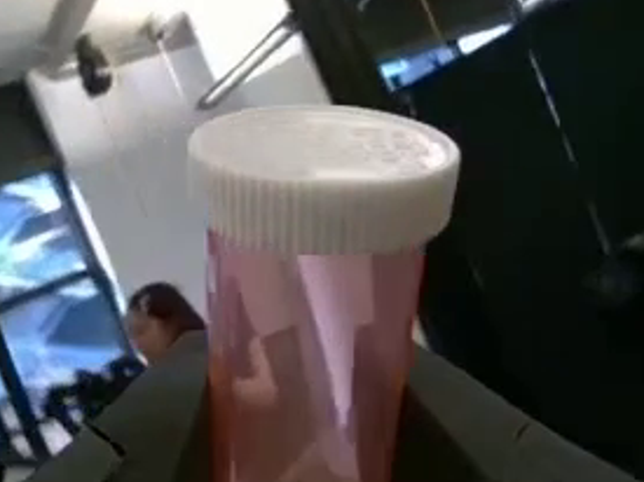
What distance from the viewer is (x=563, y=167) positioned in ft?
8.509

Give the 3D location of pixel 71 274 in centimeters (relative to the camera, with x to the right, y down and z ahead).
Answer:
(-162.1, 22.0, 472.0)

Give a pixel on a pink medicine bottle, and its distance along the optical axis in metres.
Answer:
(314, 389), 0.079 metres

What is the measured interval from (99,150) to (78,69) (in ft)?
1.818

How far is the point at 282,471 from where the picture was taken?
3.27 inches

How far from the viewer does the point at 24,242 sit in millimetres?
4643

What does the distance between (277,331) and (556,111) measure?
8.654 feet

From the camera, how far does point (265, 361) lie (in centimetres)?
7.9

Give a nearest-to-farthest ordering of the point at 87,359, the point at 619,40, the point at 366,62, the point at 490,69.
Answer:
1. the point at 366,62
2. the point at 619,40
3. the point at 490,69
4. the point at 87,359

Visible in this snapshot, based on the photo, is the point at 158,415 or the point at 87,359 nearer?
the point at 158,415

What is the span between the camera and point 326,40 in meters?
0.553

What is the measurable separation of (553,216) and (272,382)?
2.678 meters

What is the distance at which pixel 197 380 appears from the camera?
0.086 m

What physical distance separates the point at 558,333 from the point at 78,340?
304.7cm

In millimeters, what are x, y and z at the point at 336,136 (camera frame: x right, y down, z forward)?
(1, -11, 80)

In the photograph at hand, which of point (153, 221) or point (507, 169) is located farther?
point (153, 221)

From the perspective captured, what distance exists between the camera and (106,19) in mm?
4544

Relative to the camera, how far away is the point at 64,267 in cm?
471.0
